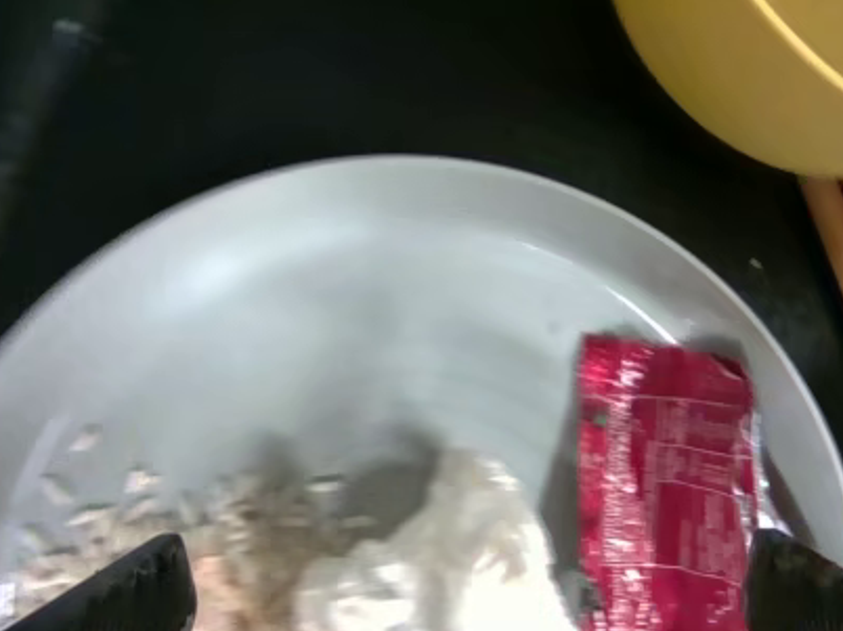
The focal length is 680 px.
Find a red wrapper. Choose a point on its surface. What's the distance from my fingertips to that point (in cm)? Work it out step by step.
Where the fingertips would meet: pixel (467, 569), depth ≈ 9.5 cm
Red wrapper: pixel (665, 393), depth ≈ 14.8 cm
Ahead = object depth - fingertip depth = 14.8 - 9.5 = 5.3 cm
Right of the fingertips ≈ 4.3 cm
Down from the fingertips ≈ -2.0 cm
Distance = √(ahead² + right² + down²) = √(5.3² + 4.3² + (-2.0)²) = 7.1 cm
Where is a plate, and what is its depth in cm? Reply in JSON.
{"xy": [326, 328], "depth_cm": 14.6}
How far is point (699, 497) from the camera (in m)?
0.145
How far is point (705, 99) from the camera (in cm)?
12.8
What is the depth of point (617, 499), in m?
0.148
